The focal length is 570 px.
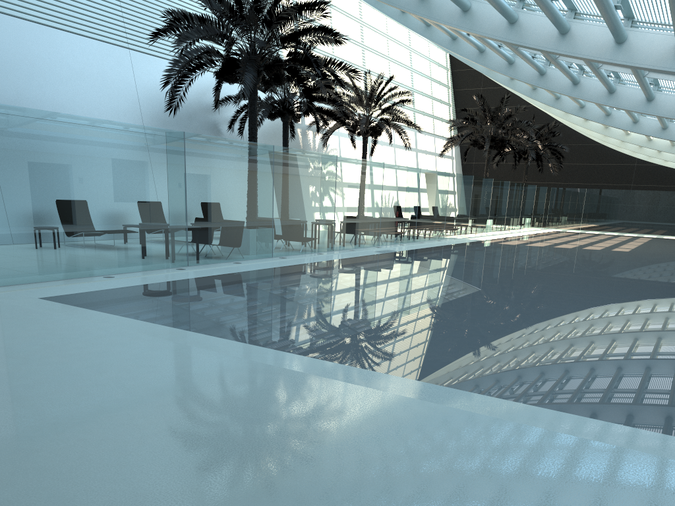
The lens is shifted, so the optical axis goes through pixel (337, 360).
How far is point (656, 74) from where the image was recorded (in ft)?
39.3

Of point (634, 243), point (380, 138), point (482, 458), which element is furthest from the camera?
point (380, 138)

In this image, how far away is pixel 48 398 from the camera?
438cm

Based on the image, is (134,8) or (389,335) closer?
(389,335)

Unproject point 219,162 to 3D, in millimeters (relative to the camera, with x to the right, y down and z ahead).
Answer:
(-2510, -4214, 12258)

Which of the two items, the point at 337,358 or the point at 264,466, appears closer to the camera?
the point at 264,466

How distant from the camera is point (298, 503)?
3045 millimetres

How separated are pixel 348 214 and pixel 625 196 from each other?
2643cm

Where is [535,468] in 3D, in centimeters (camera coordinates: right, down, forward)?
(123, 67, 358)

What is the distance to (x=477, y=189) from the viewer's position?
26037 mm

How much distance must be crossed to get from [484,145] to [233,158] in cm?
2053

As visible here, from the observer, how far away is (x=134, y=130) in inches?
407

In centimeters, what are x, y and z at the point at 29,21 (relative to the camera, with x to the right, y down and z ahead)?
(-824, -907, 1539)

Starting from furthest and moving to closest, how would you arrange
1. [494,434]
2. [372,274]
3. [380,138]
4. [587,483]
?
[380,138]
[372,274]
[494,434]
[587,483]

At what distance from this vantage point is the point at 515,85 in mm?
21749

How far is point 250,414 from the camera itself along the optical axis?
4.24 meters

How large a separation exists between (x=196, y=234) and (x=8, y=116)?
4.16 m

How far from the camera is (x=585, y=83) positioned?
15233 millimetres

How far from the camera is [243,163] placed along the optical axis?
507 inches

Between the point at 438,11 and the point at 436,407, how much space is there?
9.63 metres

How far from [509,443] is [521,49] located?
40.9 feet

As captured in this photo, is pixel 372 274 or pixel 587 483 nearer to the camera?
pixel 587 483

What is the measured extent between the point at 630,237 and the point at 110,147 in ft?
102
